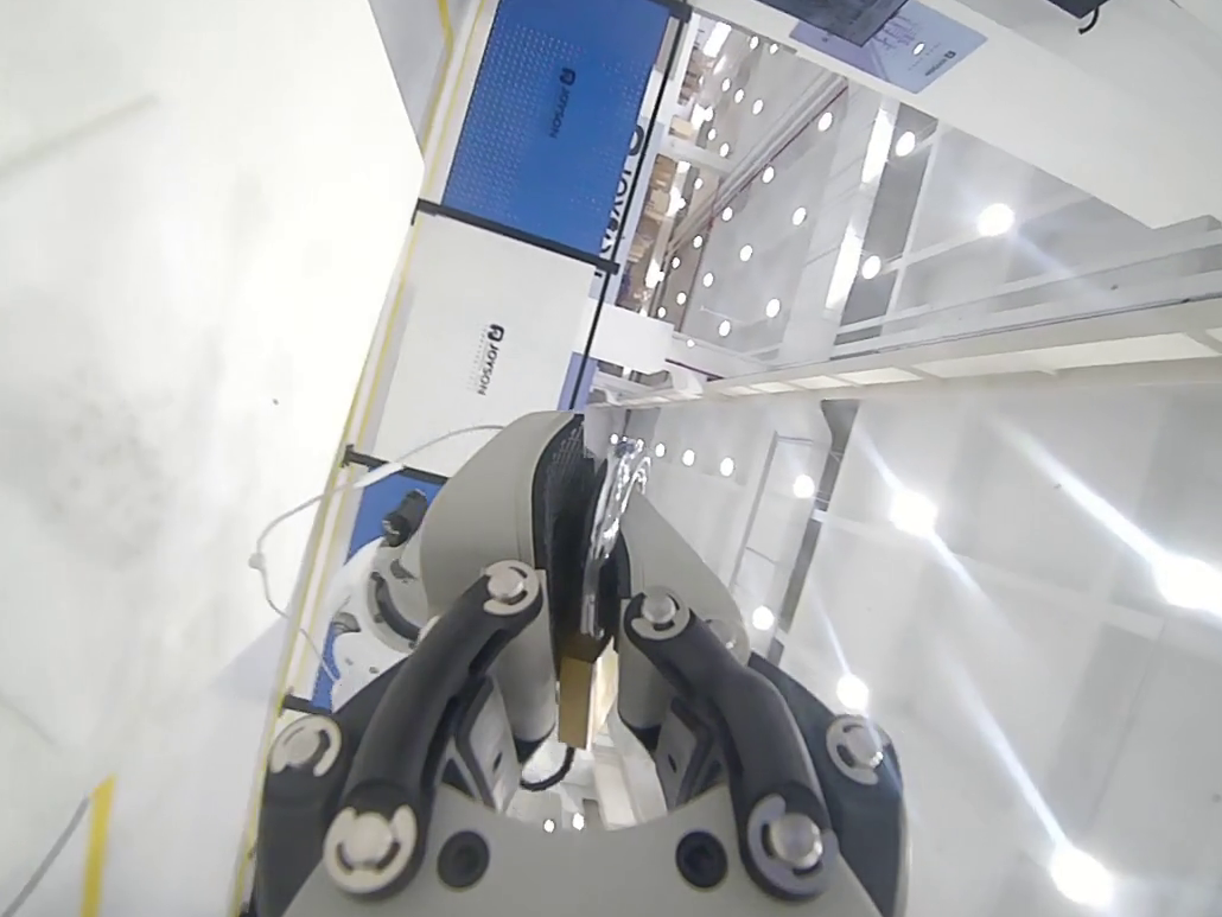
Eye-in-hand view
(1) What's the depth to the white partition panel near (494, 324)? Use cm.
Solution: The estimated depth of the white partition panel near (494, 324) from the camera is 297.3 centimeters.
